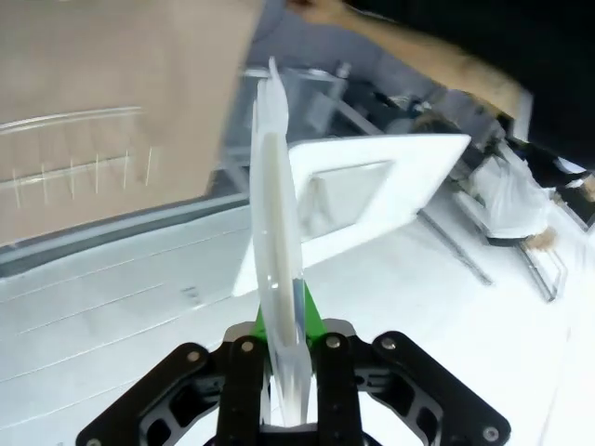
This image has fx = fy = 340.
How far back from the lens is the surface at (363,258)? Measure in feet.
Approximately 7.1 feet.
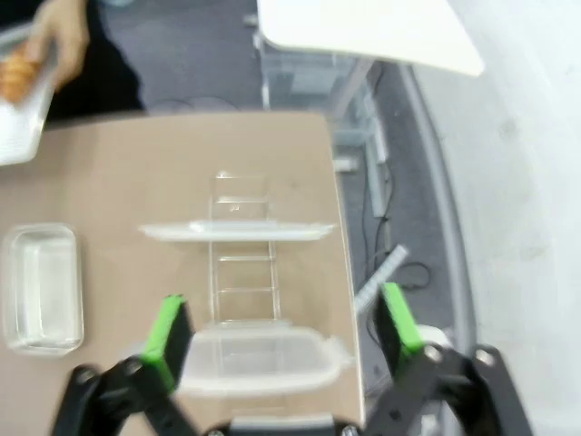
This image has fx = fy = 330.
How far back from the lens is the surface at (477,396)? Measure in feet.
Approximately 0.3 feet.
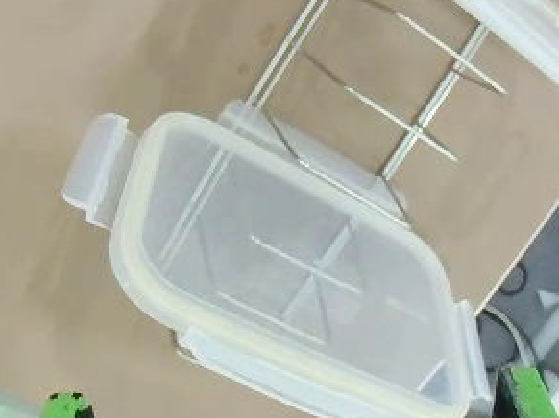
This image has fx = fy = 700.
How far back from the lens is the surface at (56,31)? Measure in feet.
Approximately 1.2 feet.
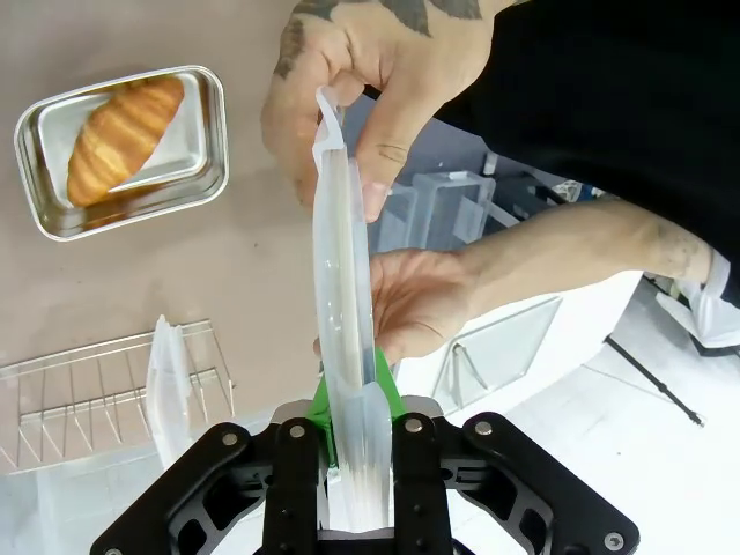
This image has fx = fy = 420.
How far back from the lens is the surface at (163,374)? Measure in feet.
Approximately 1.2 feet.
